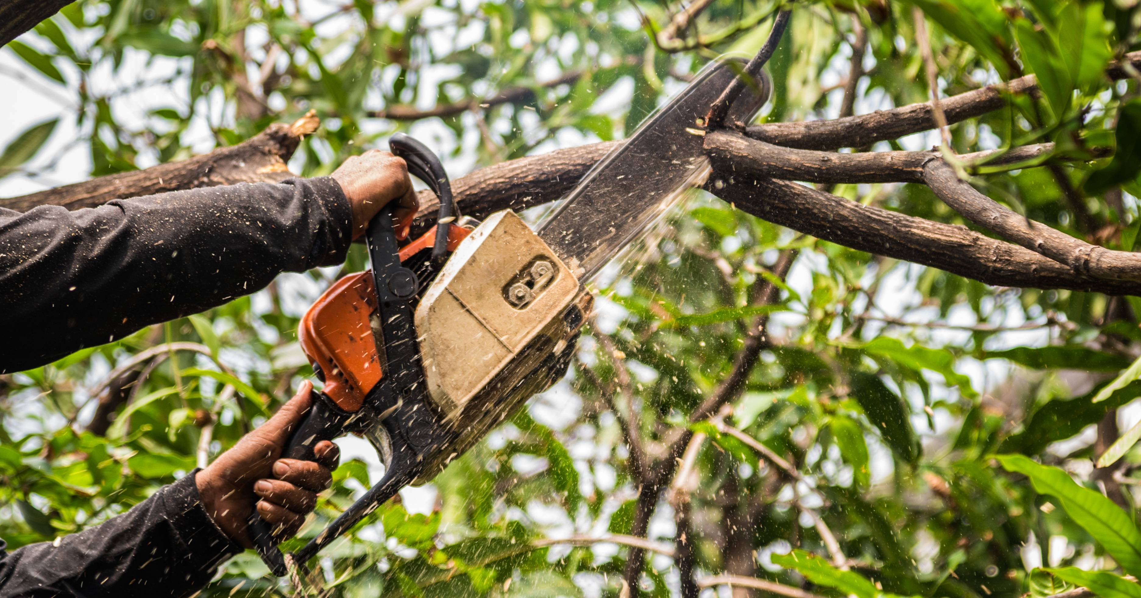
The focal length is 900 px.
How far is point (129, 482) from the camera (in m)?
1.271
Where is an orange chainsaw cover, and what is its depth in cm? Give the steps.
Position in the image: (344, 340)
Edge pixels: (341, 279), (347, 411)
Span in pixels = sqrt((347 - 341)^2 + (411 - 279)^2) = 132 px
True span: about 12.9 cm
Distance = focal length * true span / span in pixels = 900 * 12.9 / 132 = 88.0 cm
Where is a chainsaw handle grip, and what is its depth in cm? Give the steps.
Position in the image: (299, 450)
Edge pixels: (263, 562), (329, 399)
Span in pixels = sqrt((329 - 263)^2 + (562 - 399)^2) = 176 px
True span: about 17.6 cm
Distance = focal length * true span / span in pixels = 900 * 17.6 / 176 = 90.0 cm
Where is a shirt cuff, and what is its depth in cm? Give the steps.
Position in the image: (196, 525)
Edge pixels: (174, 483), (219, 564)
Span in pixels = sqrt((219 - 174)^2 + (564 - 483)^2) = 93 px
True span: about 9.7 cm
Distance = focal length * true span / span in pixels = 900 * 9.7 / 93 = 93.9 cm
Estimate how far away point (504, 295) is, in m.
0.863
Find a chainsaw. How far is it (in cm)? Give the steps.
Position in the image: (478, 304)
Edge pixels: (250, 523), (743, 62)
Span in pixels = sqrt((743 - 250)^2 + (523 - 62)^2) = 675 px
True span: about 65.9 cm
Distance = focal length * true span / span in pixels = 900 * 65.9 / 675 = 87.9 cm
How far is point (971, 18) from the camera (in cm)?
61.4
